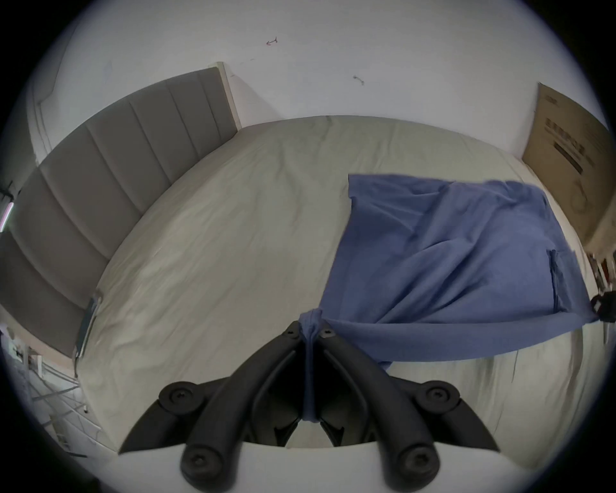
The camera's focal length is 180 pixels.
Between pixel (293,98) and pixel (323,201), how far is it (cm)? -> Best guess: 67.9 cm.
what's the real distance pixel (318,249) to pixel (220,196)
(Unit: cm) -> Looks like 23.9 cm.
What is the distance between the camera and pixel (220,196) (cm)? -> Maybe 32.6 cm.
